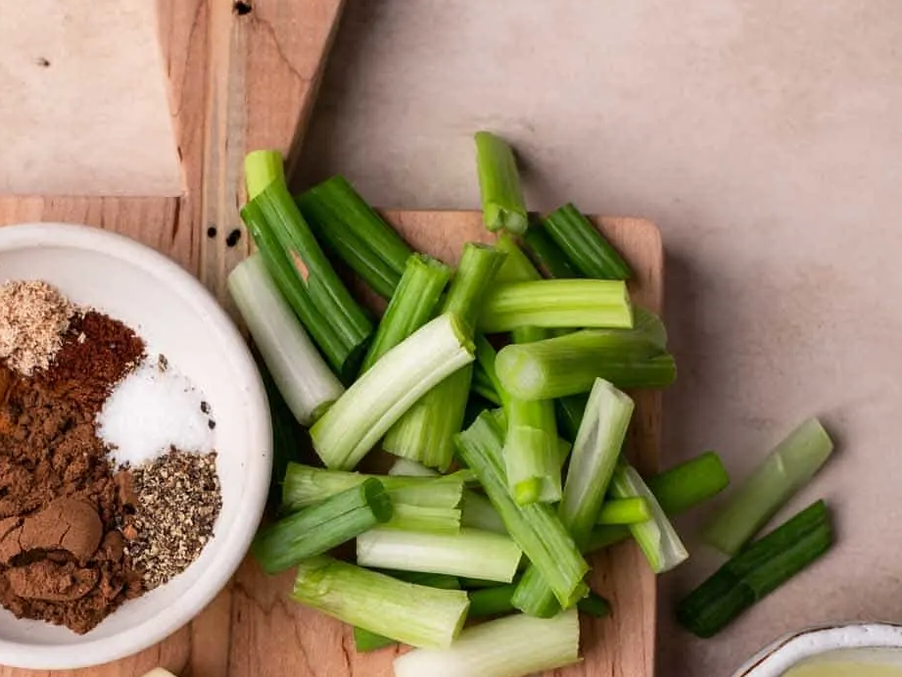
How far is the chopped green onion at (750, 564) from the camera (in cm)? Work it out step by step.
Endpoints: (681, 627), (834, 515)
Physical size ≈ 4.7 cm
Size in pixels = √((834 − 681)² + (627 − 515)²) = 190 px
Focal length ≈ 2920 px
Distance from the camera = focal length × physical size / size in pixels = 2920 × 4.7 / 190 = 72.2 cm
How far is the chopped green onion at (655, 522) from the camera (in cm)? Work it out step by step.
Endpoints: (617, 467), (674, 569)
Physical size ≈ 2.8 cm
Size in pixels = √((674 − 617)² + (569 − 467)²) = 117 px
Distance from the camera = focal length × physical size / size in pixels = 2920 × 2.8 / 117 = 69.9 cm
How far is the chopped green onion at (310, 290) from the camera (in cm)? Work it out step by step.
Endpoints: (251, 200), (360, 369)
Physical size ≈ 4.8 cm
Size in pixels = √((360 − 251)² + (369 − 200)²) = 201 px
Distance from the camera = focal length × physical size / size in pixels = 2920 × 4.8 / 201 = 69.7 cm
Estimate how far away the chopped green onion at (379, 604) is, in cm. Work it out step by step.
Endpoints: (293, 585), (464, 625)
Physical size ≈ 4.2 cm
Size in pixels = √((464 − 293)² + (625 − 585)²) = 176 px
Distance from the camera = focal length × physical size / size in pixels = 2920 × 4.2 / 176 = 69.7 cm
